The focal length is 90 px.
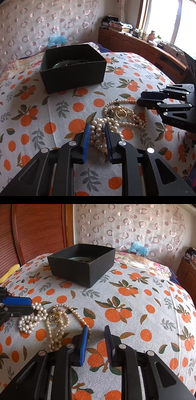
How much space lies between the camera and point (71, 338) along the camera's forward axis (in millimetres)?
118

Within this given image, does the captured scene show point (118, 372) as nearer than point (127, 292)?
Yes

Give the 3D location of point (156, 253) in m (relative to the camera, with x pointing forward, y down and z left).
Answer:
(1.420, -0.990, -1.169)

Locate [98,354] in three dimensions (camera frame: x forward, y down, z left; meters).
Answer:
(0.106, 0.066, -0.001)

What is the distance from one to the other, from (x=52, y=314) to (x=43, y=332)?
3.4cm

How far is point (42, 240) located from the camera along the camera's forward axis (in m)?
0.73

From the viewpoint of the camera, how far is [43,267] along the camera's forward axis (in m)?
0.27

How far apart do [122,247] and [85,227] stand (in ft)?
3.14

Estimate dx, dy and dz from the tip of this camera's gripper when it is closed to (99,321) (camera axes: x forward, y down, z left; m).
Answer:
(0.011, -0.012, -0.003)

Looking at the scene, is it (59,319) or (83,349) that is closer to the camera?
(83,349)

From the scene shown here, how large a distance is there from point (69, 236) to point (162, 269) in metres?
2.00

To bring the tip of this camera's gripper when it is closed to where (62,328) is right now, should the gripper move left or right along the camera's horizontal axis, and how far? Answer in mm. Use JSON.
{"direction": "left", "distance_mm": 51}

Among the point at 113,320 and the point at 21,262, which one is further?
the point at 21,262

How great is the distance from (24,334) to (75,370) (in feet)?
0.34

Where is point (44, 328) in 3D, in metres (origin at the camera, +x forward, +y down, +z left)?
(0.125, 0.040, 0.085)

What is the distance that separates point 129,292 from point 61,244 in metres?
1.27

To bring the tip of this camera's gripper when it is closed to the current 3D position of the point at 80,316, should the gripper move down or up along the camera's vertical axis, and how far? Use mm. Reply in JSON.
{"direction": "up", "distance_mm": 19}

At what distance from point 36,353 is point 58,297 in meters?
0.11

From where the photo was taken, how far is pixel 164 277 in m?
0.84

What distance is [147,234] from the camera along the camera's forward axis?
1265 millimetres

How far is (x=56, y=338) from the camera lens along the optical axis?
0.372 feet

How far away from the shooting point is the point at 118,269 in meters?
0.25

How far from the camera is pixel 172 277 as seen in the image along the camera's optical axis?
2.840 feet

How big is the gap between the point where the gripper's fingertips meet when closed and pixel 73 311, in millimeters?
50

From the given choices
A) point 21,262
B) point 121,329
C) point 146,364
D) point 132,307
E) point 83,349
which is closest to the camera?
point 146,364

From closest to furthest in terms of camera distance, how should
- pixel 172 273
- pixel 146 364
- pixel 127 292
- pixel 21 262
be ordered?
pixel 146 364 → pixel 127 292 → pixel 21 262 → pixel 172 273

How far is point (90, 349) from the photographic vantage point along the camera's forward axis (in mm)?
109
